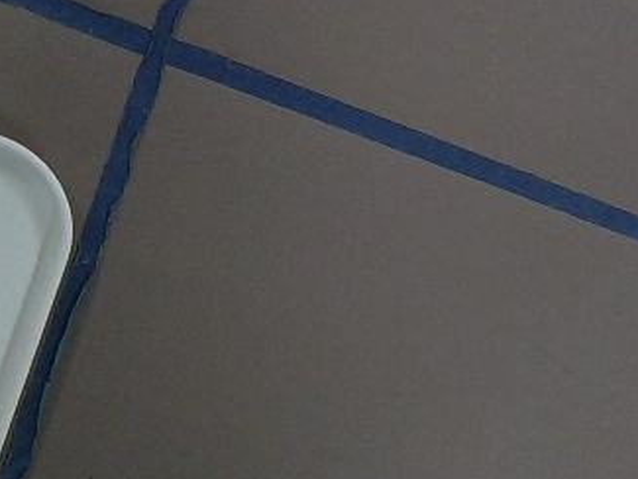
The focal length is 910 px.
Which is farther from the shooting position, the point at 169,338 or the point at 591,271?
the point at 591,271

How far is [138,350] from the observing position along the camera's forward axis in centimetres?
35.3

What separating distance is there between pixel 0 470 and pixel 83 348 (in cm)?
5.5

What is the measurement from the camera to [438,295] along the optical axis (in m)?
0.372

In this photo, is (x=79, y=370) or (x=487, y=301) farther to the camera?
(x=487, y=301)

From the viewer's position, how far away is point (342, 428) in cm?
37.1

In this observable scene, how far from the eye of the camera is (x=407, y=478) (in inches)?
14.89

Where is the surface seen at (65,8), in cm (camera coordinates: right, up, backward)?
(-9.1, 8.3, -33.6)

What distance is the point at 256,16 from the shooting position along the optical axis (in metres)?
0.348

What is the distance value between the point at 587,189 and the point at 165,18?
184 mm

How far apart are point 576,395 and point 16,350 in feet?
0.748

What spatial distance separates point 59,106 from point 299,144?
89 mm

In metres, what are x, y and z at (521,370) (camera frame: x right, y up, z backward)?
(0.086, -0.055, -0.382)

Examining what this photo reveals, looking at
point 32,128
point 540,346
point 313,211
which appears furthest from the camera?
point 540,346

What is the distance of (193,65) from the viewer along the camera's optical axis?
1.134 feet

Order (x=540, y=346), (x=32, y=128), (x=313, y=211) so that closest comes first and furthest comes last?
(x=32, y=128)
(x=313, y=211)
(x=540, y=346)

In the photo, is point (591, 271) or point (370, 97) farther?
point (591, 271)

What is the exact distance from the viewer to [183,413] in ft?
1.177

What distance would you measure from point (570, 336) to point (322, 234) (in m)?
0.117

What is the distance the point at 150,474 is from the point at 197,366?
4.6cm

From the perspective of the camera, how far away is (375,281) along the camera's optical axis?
0.367 meters

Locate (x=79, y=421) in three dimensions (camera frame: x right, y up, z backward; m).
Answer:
(-0.091, -0.069, -0.352)

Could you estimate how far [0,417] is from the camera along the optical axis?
0.340m
